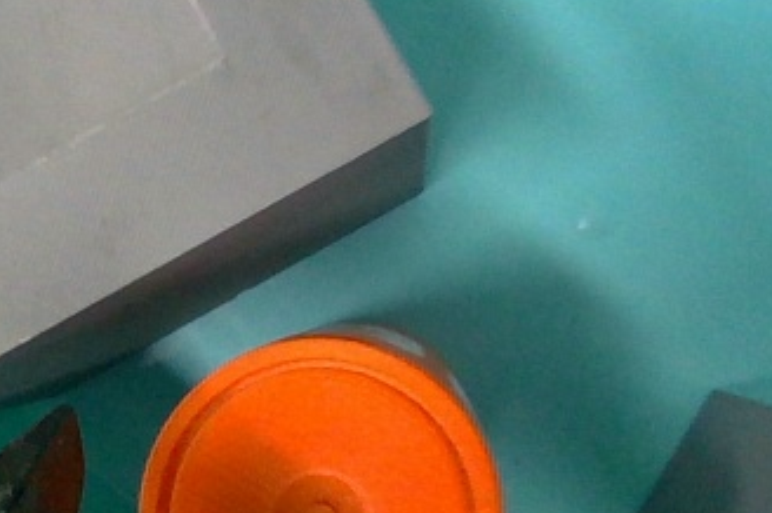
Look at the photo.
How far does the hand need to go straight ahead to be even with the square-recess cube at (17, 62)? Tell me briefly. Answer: Approx. 2.1 in.
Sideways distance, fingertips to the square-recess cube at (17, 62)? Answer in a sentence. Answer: That's 2.3 in to the left.
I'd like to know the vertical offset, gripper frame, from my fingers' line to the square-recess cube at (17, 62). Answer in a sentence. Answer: It's 0.9 in up.
